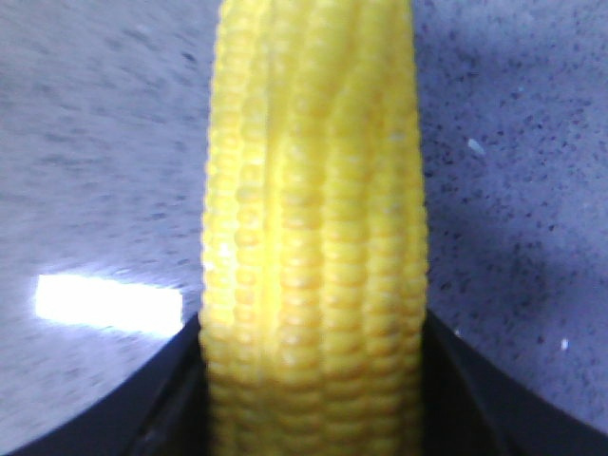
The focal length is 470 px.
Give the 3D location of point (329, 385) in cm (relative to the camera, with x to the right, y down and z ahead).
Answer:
(0.5, 2.9, 8.0)

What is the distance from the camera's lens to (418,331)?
0.315 ft

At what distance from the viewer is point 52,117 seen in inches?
6.65

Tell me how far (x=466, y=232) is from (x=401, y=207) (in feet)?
0.316

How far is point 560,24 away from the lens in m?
0.170

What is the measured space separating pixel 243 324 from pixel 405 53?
58mm

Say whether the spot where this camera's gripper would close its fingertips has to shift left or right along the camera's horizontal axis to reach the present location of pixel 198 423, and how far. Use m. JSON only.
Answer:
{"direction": "left", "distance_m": 0.023}

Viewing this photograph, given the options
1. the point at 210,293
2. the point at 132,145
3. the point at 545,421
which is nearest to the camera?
the point at 545,421

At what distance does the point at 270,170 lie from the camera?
82 millimetres

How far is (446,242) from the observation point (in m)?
0.171

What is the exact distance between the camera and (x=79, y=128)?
169 millimetres

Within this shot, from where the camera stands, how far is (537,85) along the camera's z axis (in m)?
0.171

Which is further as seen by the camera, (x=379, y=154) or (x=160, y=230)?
(x=160, y=230)

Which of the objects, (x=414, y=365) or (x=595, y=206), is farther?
(x=595, y=206)

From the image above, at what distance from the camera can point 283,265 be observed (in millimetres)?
80

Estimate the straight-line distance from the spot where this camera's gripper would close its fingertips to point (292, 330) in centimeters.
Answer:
4.0

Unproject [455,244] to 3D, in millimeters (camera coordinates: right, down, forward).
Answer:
(56, 10, 171)

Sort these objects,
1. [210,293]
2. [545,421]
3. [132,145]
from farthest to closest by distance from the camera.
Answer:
[132,145] > [210,293] > [545,421]

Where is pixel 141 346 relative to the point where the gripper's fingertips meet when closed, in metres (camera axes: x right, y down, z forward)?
(-0.062, 0.015, 0.056)

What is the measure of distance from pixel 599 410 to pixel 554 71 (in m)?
0.126

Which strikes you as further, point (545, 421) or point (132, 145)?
point (132, 145)

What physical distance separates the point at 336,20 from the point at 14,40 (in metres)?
0.141

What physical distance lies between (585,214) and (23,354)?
0.212m

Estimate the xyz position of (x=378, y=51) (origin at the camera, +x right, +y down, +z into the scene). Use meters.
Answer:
(0.014, -0.030, 0.084)

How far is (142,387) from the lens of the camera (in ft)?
0.265

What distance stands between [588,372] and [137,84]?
0.643 feet

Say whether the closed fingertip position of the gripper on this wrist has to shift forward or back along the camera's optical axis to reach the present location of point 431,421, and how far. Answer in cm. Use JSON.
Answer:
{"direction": "back", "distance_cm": 2.3}
